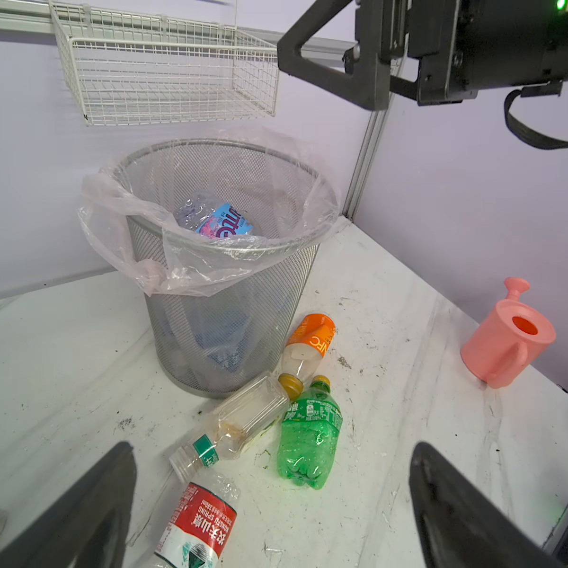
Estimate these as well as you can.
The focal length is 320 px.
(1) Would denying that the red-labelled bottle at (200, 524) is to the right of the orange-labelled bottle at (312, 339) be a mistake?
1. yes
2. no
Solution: 2
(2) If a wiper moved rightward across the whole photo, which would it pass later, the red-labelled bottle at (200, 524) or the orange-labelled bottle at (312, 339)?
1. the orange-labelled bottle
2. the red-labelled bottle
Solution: 1
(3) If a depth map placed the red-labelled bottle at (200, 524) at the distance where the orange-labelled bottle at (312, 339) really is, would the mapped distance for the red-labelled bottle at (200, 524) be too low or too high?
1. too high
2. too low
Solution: 1
